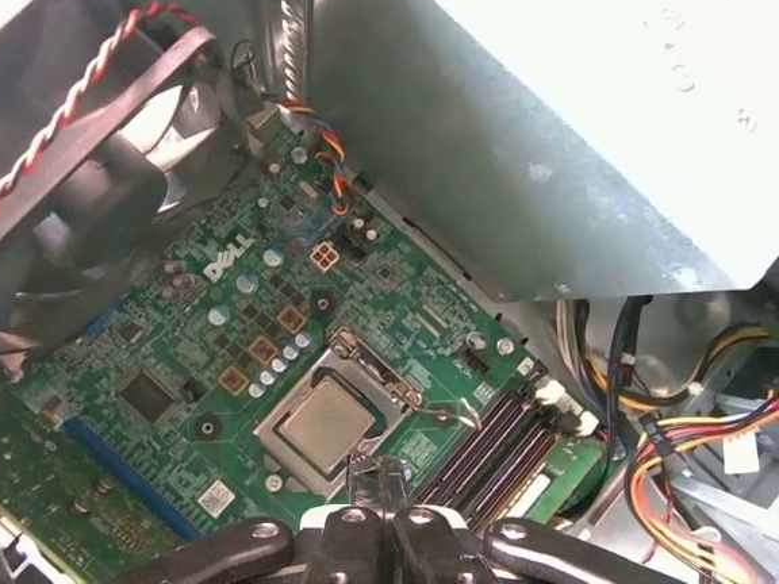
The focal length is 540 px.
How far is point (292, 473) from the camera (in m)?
0.233
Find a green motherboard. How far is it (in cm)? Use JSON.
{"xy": [203, 408], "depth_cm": 23.5}
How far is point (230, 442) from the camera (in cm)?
23.5
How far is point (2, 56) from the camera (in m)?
0.093
